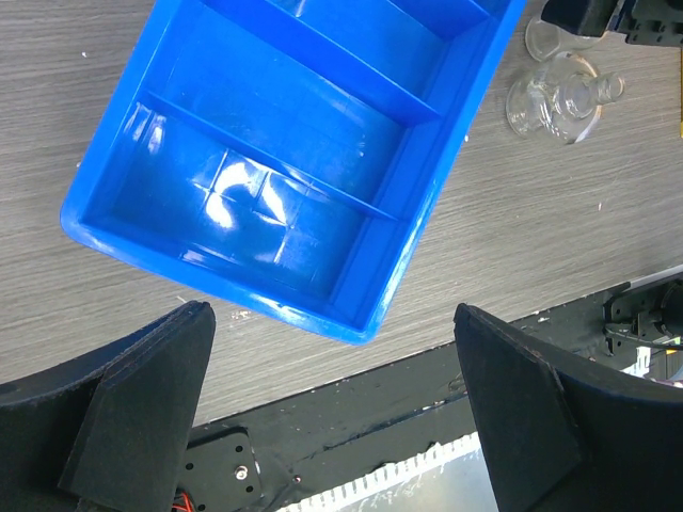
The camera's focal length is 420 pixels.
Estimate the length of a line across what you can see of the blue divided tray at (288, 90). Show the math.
True size ~ 19.6 cm
Edge pixels: (137, 47), (442, 184)
Size in the image = sqrt((442 - 137)**2 + (184 - 47)**2) = 334 px
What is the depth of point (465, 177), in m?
0.389
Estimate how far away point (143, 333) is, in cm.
10.7
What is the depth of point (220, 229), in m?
0.320
